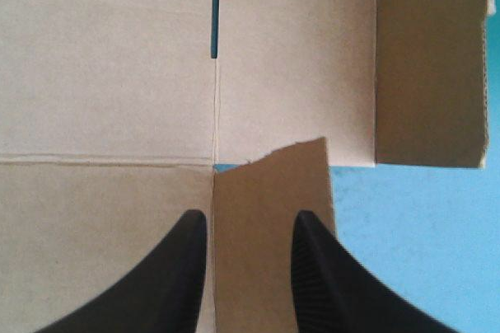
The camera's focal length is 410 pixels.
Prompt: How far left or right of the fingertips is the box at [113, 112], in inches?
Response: 2.8 inches to the left

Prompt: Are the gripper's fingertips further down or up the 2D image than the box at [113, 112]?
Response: down

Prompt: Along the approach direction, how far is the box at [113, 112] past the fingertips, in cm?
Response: 10.4 centimeters

